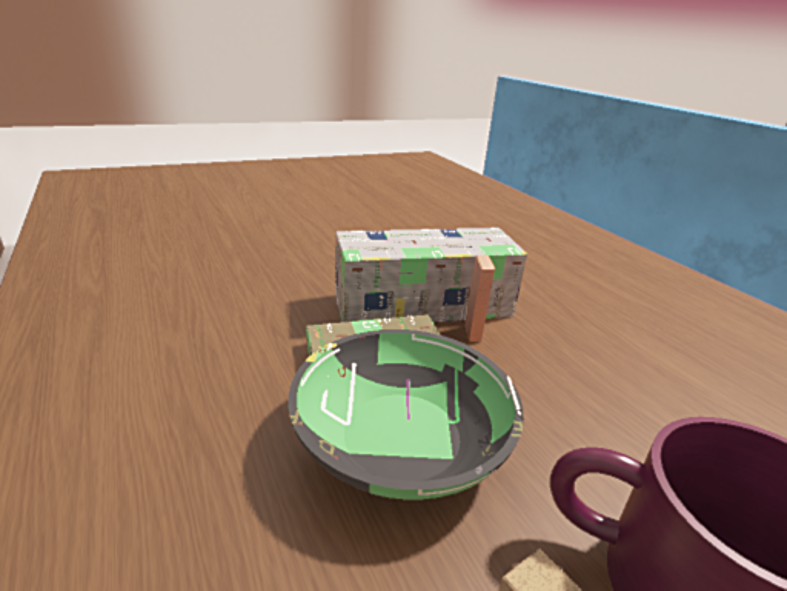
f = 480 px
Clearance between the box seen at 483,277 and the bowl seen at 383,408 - 5.0 cm
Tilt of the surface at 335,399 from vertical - 50 degrees
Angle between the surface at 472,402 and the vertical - 47 degrees
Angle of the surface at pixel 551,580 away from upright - 90 degrees
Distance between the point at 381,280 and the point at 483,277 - 6.9 cm
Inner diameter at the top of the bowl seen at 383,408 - 10.8 cm
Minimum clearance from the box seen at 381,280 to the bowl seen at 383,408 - 5.1 cm
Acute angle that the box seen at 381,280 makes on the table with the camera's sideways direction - 13 degrees
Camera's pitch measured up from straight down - 61 degrees
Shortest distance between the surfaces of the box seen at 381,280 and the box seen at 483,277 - 0.7 cm
